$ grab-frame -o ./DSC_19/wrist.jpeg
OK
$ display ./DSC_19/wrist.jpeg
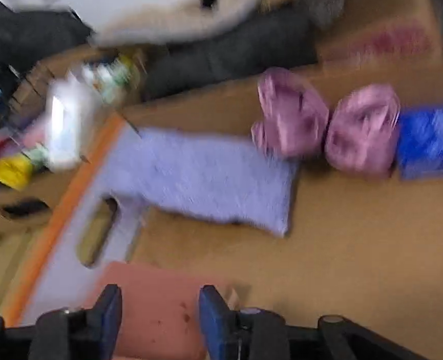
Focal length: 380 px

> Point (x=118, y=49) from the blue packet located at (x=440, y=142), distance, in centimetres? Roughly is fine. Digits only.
41
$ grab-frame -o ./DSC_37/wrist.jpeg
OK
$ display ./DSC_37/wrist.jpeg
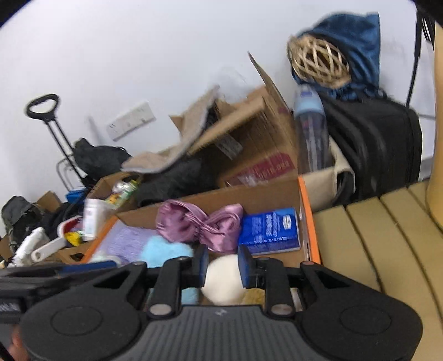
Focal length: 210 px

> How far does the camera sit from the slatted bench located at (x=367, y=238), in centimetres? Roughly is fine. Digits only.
20
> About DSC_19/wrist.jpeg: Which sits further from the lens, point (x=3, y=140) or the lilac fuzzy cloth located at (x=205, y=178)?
point (x=3, y=140)
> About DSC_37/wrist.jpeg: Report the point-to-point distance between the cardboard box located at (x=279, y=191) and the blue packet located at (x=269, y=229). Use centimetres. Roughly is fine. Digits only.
5
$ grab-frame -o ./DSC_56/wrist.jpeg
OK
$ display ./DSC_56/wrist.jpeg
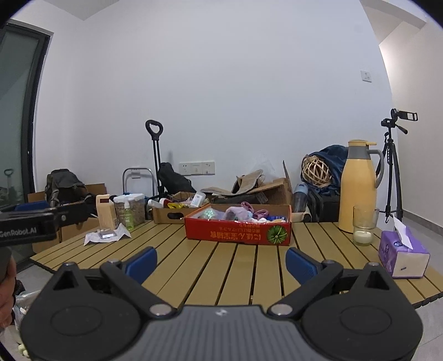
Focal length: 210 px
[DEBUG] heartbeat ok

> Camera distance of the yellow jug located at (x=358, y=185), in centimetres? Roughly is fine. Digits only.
55
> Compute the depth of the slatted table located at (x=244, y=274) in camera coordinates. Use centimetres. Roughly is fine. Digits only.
43
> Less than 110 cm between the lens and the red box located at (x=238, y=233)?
yes
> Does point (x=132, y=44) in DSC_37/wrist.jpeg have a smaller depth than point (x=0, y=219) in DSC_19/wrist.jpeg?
no
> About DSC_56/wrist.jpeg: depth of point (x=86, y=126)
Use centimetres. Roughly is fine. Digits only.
151
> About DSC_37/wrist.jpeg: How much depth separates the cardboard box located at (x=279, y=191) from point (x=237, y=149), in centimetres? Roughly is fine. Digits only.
18
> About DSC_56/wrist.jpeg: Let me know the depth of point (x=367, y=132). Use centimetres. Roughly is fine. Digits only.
110
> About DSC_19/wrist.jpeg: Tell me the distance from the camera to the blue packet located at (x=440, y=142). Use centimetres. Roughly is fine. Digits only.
24
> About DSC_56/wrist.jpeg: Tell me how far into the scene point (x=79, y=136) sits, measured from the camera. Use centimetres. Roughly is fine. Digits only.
154
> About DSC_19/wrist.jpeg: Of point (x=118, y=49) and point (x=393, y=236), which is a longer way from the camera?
point (x=118, y=49)
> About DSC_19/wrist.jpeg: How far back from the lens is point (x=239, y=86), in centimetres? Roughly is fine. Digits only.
30
